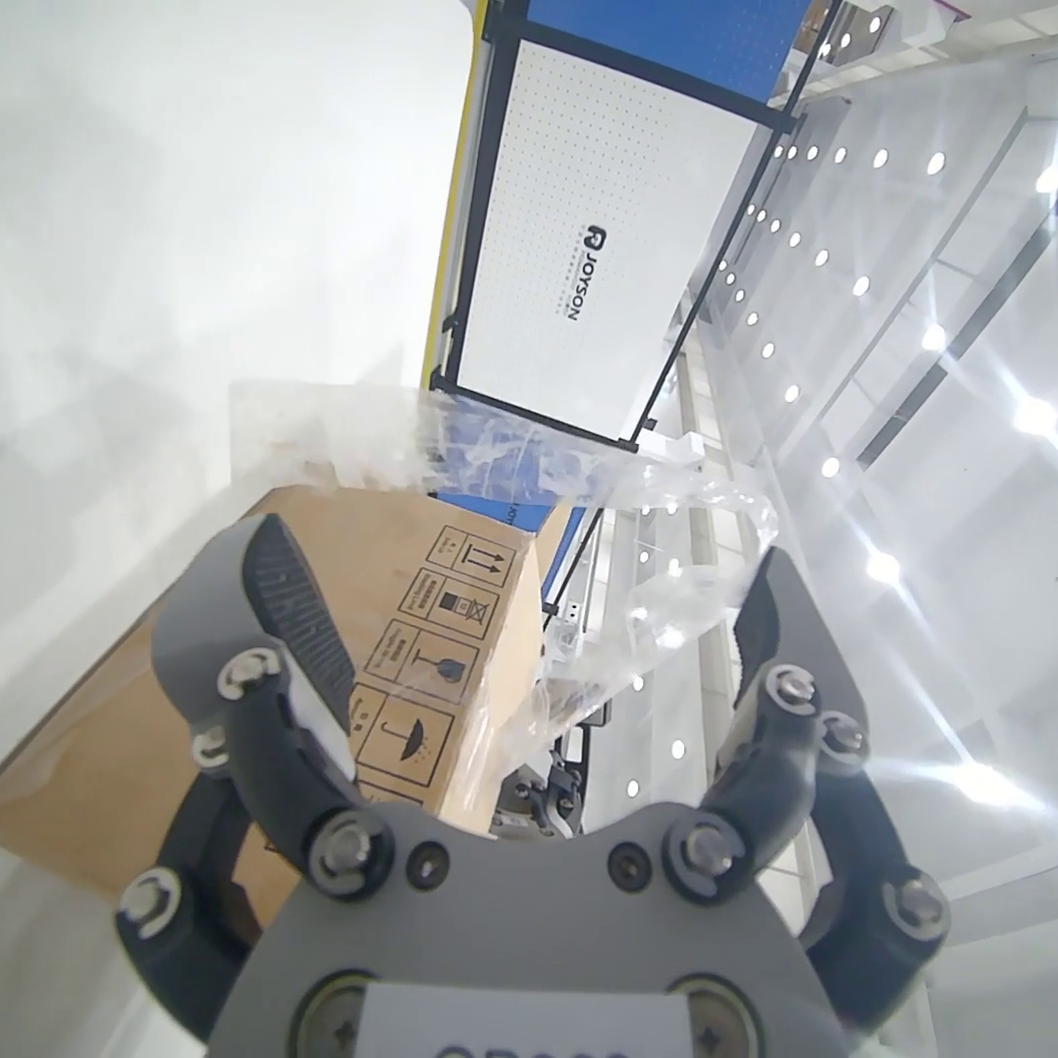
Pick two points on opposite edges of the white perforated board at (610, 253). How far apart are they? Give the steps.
Real size ≈ 93.1 cm
Edge pixels: (487, 210), (687, 281)
Size in pixels = √((687 − 487)² + (281 − 210)²) = 212 px
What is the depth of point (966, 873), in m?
3.117
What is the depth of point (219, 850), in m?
0.071
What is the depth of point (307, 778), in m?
0.068
